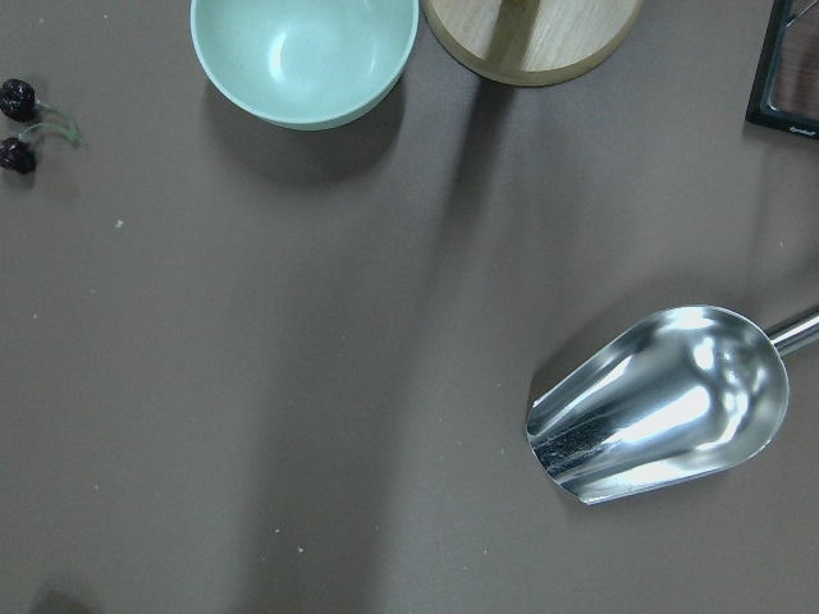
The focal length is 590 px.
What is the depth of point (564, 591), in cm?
37.2
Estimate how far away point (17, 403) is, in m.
0.39
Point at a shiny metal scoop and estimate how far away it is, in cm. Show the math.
Location: (660, 403)
Edge pixels: (528, 437), (784, 365)
Apparent span = sqrt((784 - 528)**2 + (437 - 365)**2) = 266 px
Real span ~ 15.1 cm
Depth = focal length * real span / apparent span = 590 * 15.1 / 266 = 33.5 cm
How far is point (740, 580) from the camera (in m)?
0.37
